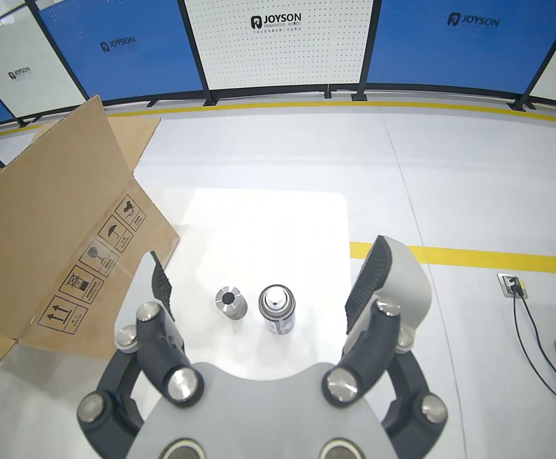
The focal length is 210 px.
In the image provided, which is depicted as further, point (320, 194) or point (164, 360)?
point (320, 194)

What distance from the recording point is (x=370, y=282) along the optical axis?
0.300ft

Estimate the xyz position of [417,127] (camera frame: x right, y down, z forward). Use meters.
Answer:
(1.091, -0.789, 1.675)

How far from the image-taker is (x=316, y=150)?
1590 millimetres

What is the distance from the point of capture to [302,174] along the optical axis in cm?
144.9

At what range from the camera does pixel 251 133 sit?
180.1 cm

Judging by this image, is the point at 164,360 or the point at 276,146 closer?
the point at 164,360

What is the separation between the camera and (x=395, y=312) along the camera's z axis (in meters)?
0.078

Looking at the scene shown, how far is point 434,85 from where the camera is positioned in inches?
76.14

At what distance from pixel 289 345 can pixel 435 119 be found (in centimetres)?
220.2

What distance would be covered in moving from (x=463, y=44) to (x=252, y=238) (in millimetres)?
2537

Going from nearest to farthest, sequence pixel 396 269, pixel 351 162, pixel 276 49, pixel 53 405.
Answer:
1. pixel 396 269
2. pixel 53 405
3. pixel 351 162
4. pixel 276 49

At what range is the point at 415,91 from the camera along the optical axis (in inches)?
80.22

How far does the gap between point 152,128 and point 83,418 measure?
1.271 ft

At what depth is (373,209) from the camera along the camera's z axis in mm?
1214

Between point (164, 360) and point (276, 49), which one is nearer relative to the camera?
point (164, 360)

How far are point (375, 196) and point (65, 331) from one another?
1.355 meters

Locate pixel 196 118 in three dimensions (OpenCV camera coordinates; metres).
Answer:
(-0.817, -1.059, 2.040)

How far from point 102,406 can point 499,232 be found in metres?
1.563

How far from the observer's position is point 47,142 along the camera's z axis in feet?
0.545

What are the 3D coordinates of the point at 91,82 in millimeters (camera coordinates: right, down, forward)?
(-2000, -1575, 2085)

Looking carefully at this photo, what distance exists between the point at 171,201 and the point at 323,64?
214.6 centimetres

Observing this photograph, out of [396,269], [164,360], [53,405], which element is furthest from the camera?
[53,405]
